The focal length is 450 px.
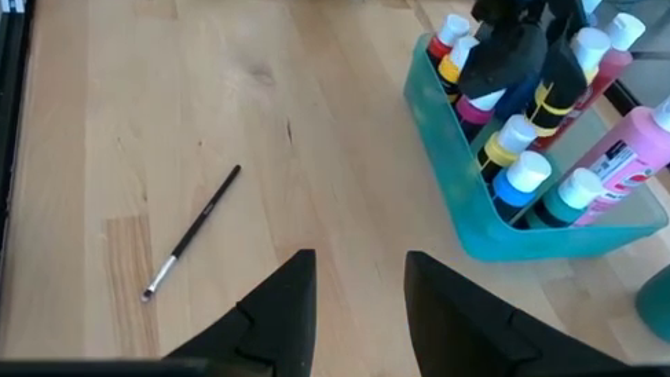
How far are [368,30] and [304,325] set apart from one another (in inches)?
22.15

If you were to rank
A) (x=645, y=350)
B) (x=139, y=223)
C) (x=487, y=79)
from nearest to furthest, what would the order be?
(x=487, y=79) → (x=139, y=223) → (x=645, y=350)

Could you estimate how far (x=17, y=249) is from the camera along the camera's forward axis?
0.313m

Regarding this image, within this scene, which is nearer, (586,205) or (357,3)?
(586,205)

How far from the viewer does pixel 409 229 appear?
41.3 cm

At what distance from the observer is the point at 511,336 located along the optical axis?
66mm

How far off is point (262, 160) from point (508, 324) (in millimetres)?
363

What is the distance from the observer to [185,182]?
38.2 centimetres

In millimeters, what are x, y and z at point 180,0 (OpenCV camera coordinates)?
(-184, -224, 528)

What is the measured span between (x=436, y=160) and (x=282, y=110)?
165 millimetres

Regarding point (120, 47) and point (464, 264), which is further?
point (120, 47)

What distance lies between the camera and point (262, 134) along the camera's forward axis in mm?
437

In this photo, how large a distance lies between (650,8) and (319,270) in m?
3.821

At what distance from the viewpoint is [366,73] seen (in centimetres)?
53.5

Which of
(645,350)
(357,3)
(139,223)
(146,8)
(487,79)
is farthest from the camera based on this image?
(357,3)

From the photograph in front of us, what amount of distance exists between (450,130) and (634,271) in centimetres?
23.9

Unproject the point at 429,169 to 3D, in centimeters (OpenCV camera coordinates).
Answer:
(9.8, -1.9, 46.6)

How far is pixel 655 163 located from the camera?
14.30 inches

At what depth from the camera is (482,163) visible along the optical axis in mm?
412

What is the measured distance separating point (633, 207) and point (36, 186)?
21.13 inches

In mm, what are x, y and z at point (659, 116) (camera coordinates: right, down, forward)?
(253, -56, 352)

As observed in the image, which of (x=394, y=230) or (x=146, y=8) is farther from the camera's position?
(x=146, y=8)

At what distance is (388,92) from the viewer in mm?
524
